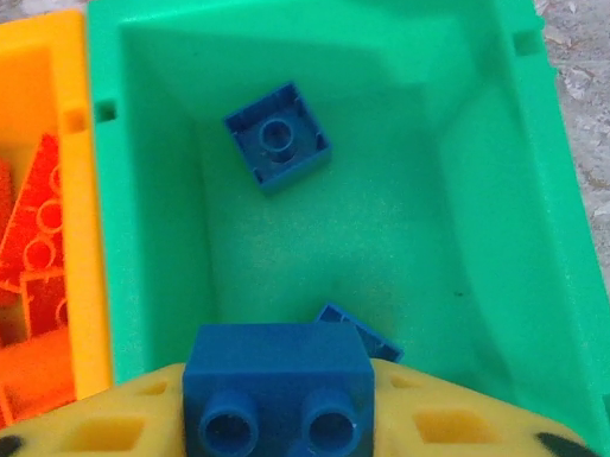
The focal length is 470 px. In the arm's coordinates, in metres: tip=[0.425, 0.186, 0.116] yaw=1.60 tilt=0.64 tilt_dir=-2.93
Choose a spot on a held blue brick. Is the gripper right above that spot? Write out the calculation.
Held blue brick: at (278, 400)
Going straight down, the gripper lands at: (278, 386)
Gap right in the picture ≈ 0.002 m
Gap up in the picture ≈ 0.001 m
Picture right, in the arm's axes = (cos(yaw), sin(yaw)) = (cos(1.60), sin(1.60)) = (-0.029, 1.000)
Picture up, in the arm's axes = (-sin(yaw), cos(yaw)) = (-1.000, -0.029)
Move = gap right · picture right + gap up · picture up = 0.002 · (-0.029, 1.000) + 0.001 · (-1.000, -0.029) = (-0.001, 0.002) m
Target = tip + move = (0.425, 0.186) + (-0.001, 0.002) = (0.424, 0.188) m
Length of the move = √((-0.001)² + 0.002²) = 0.002 m
Lined up (within 0.02 m)? 0.002 < 0.02, so yes
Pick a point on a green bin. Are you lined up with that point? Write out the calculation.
Green bin: at (533, 188)
Going straight down, the gripper lands at: (278, 386)
Gap right in the picture ≈ 0.061 m
Gap up in the picture ≈ 0.043 m
Picture right, in the arm's axes = (cos(yaw), sin(yaw)) = (cos(1.60), sin(1.60)) = (-0.029, 1.000)
Picture up, in the arm's axes = (-sin(yaw), cos(yaw)) = (-1.000, -0.029)
Move = gap right · picture right + gap up · picture up = 0.061 · (-0.029, 1.000) + 0.043 · (-1.000, -0.029) = (-0.045, 0.060) m
Target = tip + move = (0.425, 0.186) + (-0.045, 0.060) = (0.380, 0.246) m
Length of the move = √((-0.045)² + 0.060²) = 0.075 m
Lined up (within 0.02 m)? 0.075 ≥ 0.02, so no
